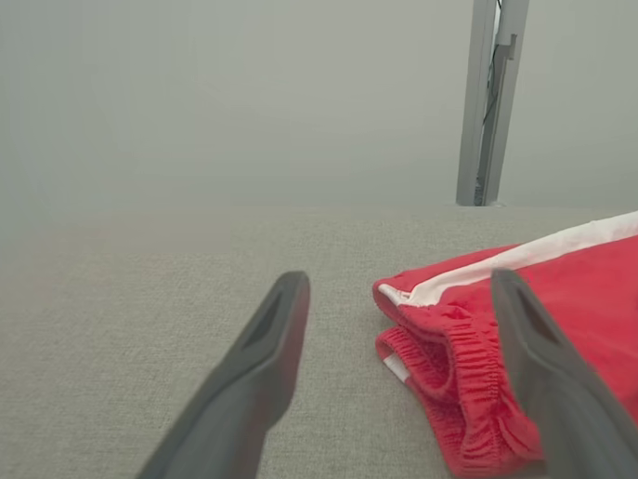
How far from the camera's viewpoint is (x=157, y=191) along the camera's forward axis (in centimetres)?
80.0

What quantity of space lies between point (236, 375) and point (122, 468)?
0.175 metres

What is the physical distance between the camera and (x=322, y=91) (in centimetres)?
67.3

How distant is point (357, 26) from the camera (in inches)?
24.54

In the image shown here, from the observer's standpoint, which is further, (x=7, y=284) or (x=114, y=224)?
(x=114, y=224)

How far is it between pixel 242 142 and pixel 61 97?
0.875ft

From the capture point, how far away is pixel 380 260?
1.113 ft

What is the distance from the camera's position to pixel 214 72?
688 mm

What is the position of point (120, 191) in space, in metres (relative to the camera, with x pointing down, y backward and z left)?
(-0.079, -0.811, 0.316)

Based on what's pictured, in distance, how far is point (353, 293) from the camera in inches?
12.03

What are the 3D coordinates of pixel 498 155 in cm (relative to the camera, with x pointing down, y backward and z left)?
(-13.4, -68.2, -28.0)

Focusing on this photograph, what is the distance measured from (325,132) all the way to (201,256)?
38.6cm

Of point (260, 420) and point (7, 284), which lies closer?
point (260, 420)

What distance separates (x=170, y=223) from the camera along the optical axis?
436mm

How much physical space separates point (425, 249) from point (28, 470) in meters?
0.266

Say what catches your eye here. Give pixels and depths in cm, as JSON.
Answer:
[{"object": "gathered elastic waistband", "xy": [455, 361], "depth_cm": 17.9}]

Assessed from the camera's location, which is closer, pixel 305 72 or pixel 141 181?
pixel 305 72

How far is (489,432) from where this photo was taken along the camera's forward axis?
0.169 meters
